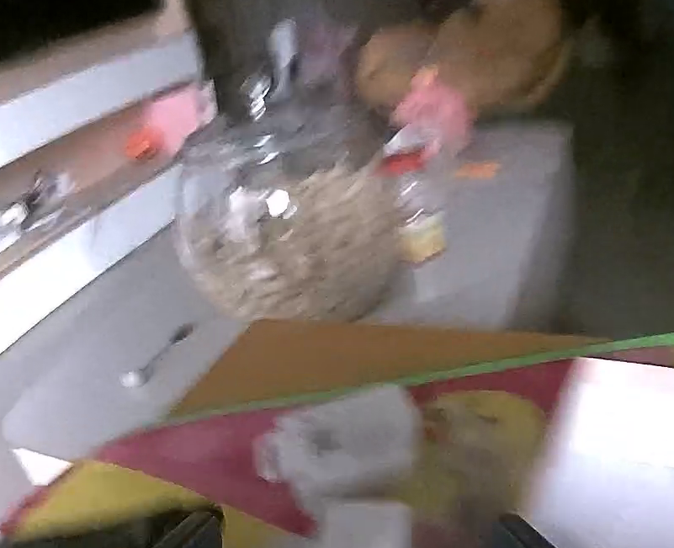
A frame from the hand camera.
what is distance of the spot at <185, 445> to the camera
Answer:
408 millimeters from the camera.
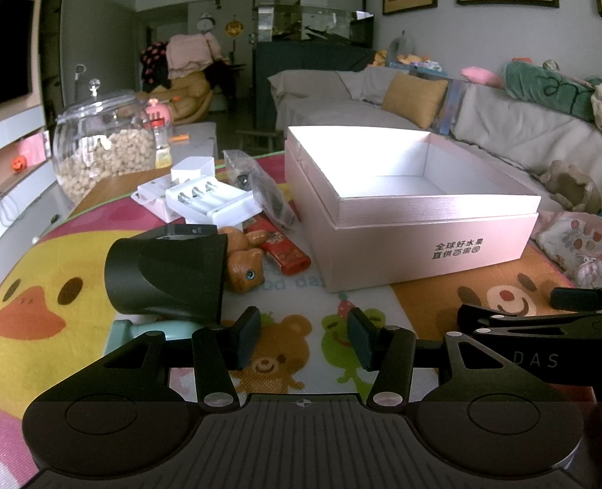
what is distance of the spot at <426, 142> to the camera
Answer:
346 millimeters from the camera.
